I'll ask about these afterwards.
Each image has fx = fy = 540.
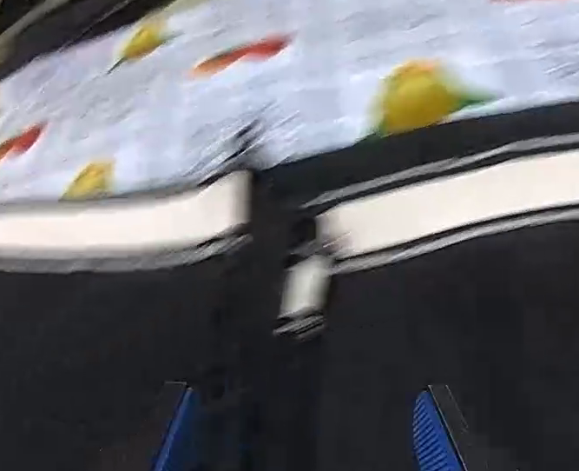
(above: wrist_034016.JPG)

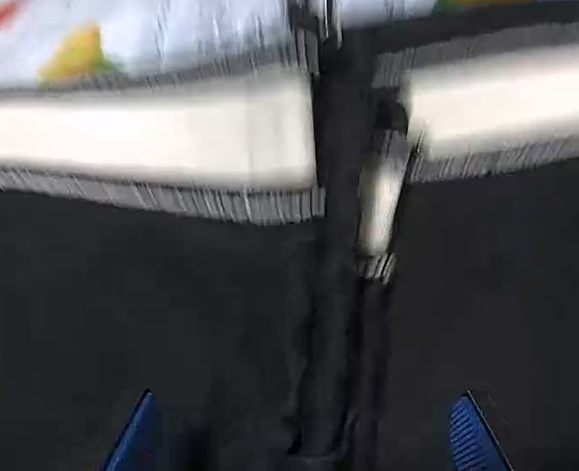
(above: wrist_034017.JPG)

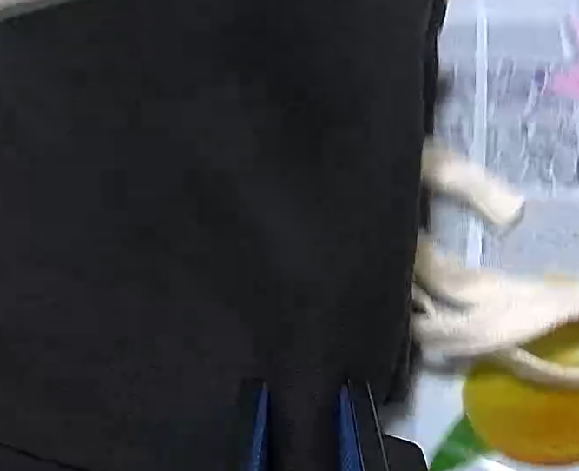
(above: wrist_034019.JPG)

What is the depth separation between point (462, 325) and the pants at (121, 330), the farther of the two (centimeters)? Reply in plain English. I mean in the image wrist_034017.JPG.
Depth difference is 2.5 centimeters.
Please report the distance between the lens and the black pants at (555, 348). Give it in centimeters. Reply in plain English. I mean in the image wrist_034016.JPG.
I'd estimate 17.6 centimeters.
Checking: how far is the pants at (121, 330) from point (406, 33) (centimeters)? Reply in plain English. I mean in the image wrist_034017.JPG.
About 14.1 centimeters.
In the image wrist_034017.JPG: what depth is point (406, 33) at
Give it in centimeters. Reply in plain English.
It's roughly 18.1 centimeters from the lens.
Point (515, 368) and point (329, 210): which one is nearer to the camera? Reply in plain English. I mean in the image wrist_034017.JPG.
Point (515, 368) is nearer.
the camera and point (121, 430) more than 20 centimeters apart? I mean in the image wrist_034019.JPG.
no
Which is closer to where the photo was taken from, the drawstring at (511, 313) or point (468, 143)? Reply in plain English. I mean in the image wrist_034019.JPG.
The nearer one is the drawstring at (511, 313).
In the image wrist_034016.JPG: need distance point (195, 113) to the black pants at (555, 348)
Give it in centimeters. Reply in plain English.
Best guess: 30.0 centimeters.
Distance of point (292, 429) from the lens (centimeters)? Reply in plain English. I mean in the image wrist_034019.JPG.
That's 11.5 centimeters.
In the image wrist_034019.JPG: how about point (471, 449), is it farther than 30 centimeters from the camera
no
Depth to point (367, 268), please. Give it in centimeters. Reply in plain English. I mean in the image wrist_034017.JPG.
Estimated at 14.7 centimeters.
